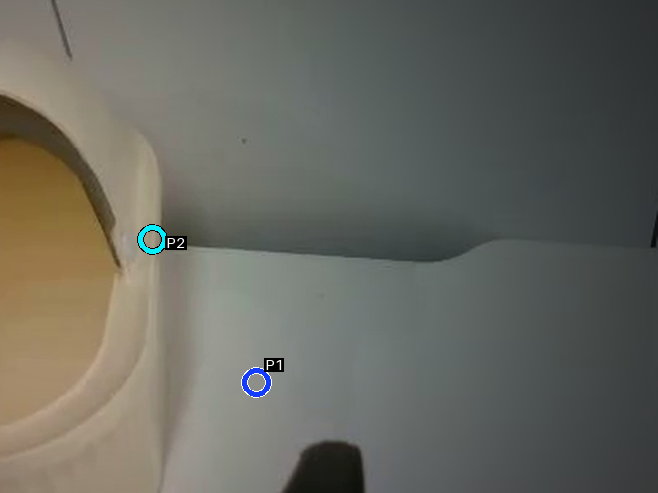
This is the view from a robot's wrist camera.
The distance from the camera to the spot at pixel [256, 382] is six hundred eighty-five millimetres.
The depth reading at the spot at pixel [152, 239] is five hundred eighty-four millimetres.
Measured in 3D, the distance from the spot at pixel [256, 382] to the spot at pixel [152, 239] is one hundred forty-six millimetres.
